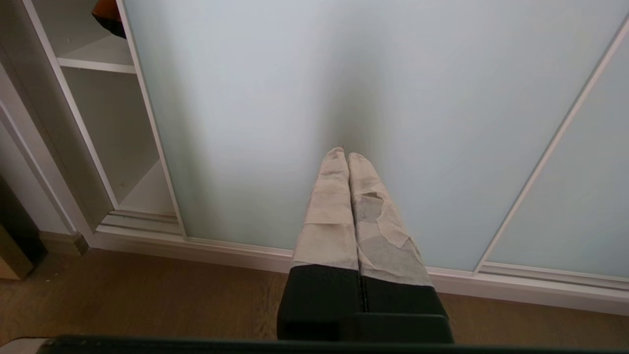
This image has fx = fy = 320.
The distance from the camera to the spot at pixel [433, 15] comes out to 0.506 m.
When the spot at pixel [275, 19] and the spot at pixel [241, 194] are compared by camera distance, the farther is the spot at pixel [241, 194].
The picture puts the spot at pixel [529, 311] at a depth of 0.919 m.
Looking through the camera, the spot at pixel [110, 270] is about 0.915 m away.
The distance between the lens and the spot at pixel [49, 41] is 0.691 m.
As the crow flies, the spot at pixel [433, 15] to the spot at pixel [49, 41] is 0.802 m.
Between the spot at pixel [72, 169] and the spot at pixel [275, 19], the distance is 0.693 m.
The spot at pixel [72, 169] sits 0.831 m from the camera.
